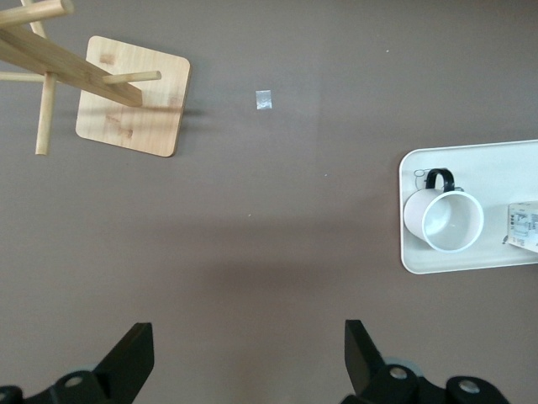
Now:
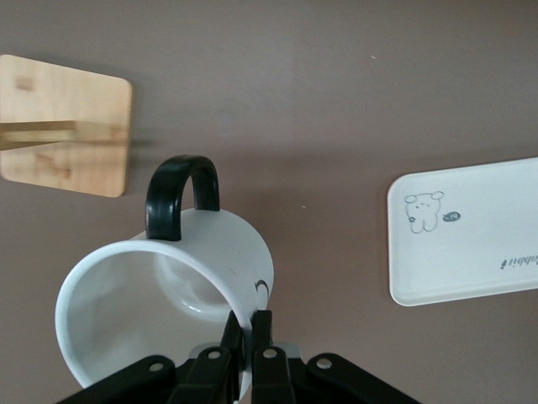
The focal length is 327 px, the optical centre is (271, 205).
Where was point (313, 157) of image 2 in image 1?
[336, 132]
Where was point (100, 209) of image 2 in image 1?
[151, 167]
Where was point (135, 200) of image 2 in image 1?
[182, 161]
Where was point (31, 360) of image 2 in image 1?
[72, 307]
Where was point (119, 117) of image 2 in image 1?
[178, 89]
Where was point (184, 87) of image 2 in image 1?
[232, 68]
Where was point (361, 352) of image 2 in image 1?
[374, 320]
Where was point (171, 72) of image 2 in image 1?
[223, 56]
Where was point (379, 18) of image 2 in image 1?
[392, 21]
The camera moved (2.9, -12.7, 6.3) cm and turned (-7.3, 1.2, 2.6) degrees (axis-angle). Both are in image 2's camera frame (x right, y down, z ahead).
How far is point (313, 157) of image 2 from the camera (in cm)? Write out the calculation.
In image 1: (336, 132)
Lens distortion: small
Without the rotation = (336, 132) rotated by (7.3, -1.2, -2.6) degrees = (327, 84)
Disparity in y = 84 - 157 = -73 px
Pixels from centre = 84 - 205 = -121 px
Depth = (focal length * move down - pixels from centre * move ahead) / disparity = (327 * (-12.7) - (-121) * 6.3) / (-73) = (-4152.9 - (-762.3)) / (-73) = -3390.6 / (-73) = 46.4 cm
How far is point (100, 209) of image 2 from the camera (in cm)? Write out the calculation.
In image 1: (151, 167)
Lens distortion: small
Without the rotation = (151, 167) rotated by (7.3, -1.2, -2.6) degrees = (138, 129)
Disparity in y = 129 - 209 = -80 px
Pixels from centre = 129 - 205 = -76 px
Depth = (focal length * move down - pixels from centre * move ahead) / disparity = (327 * (-12.7) - (-76) * 6.3) / (-80) = (-4152.9 - (-478.8)) / (-80) = -3674.1 / (-80) = 45.9 cm
